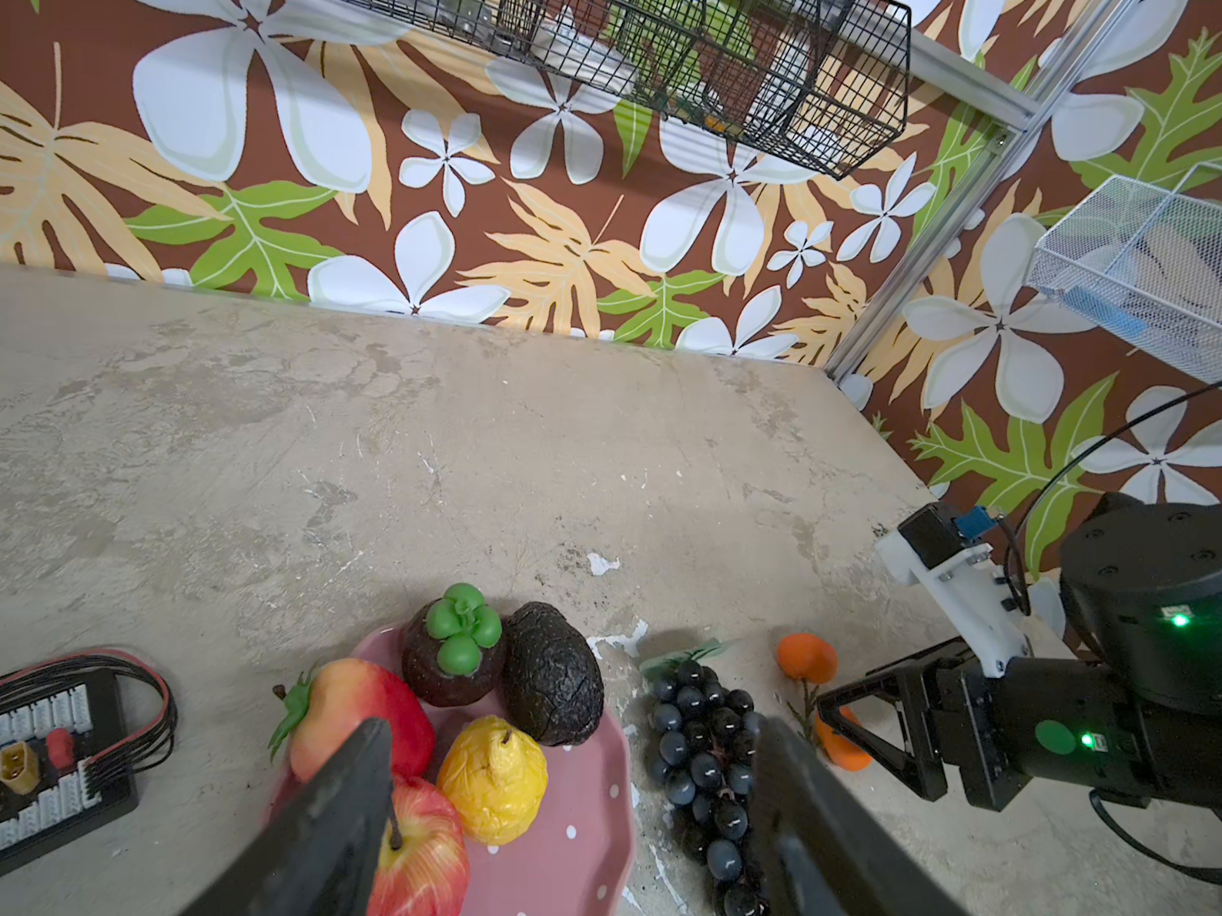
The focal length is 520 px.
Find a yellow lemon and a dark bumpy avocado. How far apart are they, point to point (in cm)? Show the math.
Yellow lemon: at (491, 777), depth: about 25.5 cm
Dark bumpy avocado: at (553, 690), depth: about 29.2 cm
Difference across the image: about 3.8 cm
Depth difference = 29.2 - 25.5 = 3.7 cm
Distance = sqrt(difference across the image^2 + depth difference^2) = sqrt(3.8^2 + 3.7^2) = 5.3 cm
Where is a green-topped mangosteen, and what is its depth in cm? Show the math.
Position in the image: (455, 646)
Edges: (421, 610), (488, 691)
Size in the image = sqrt((488 - 421)^2 + (691 - 610)^2) = 105 px
True size: about 5.9 cm
Depth = focal length * true size / size in the image = 520 * 5.9 / 105 = 29.2 cm
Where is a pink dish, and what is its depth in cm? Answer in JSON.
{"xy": [553, 877], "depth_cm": 27.9}
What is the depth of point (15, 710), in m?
0.246
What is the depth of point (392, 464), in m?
0.442
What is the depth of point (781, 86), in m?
0.550
